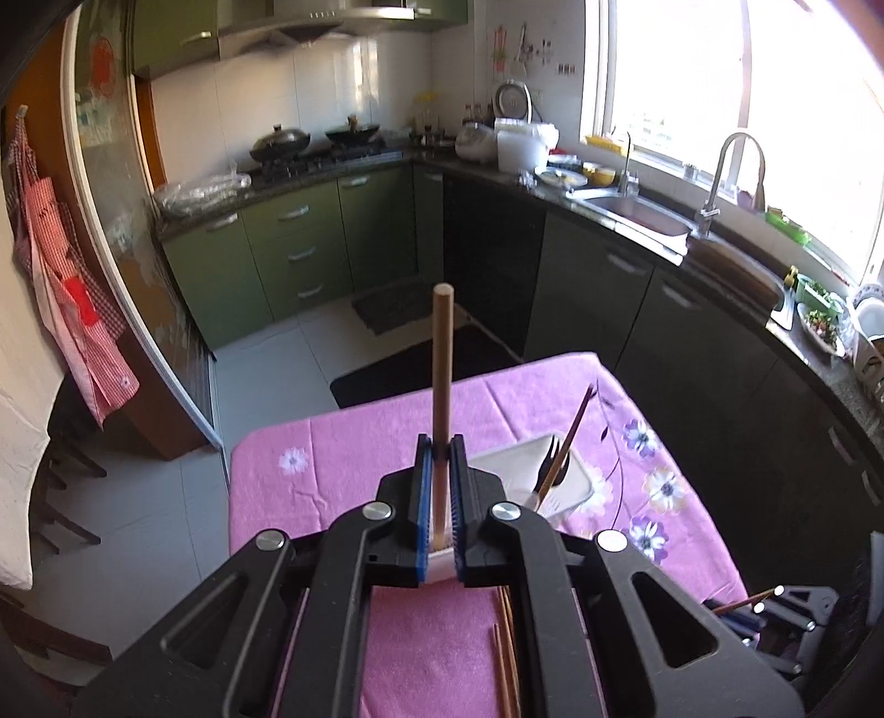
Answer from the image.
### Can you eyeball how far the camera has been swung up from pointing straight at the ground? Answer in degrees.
46°.

